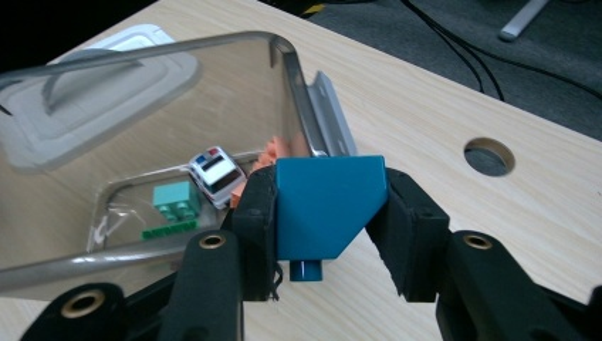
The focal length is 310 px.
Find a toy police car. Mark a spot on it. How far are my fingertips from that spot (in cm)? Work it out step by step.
Where the fingertips would meet: at (324, 194), depth ≈ 11.2 cm
Toy police car: at (216, 171), depth ≈ 27.1 cm
Ahead = object depth − fingertip depth = 27.1 − 11.2 = 15.9 cm
Right of the fingertips ≈ -8.2 cm
Down from the fingertips ≈ -0.8 cm
Total distance = √(ahead² + right² + down²) = √(15.9² + (-8.2)² + (-0.8)²) = 17.9 cm
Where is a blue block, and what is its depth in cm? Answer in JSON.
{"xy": [327, 206], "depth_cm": 8.9}
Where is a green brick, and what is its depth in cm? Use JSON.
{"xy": [176, 199], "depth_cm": 26.6}
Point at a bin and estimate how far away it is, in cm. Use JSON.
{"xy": [284, 64], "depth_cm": 21.8}
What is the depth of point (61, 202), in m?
0.281
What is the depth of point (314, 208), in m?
0.089
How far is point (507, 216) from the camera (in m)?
0.280
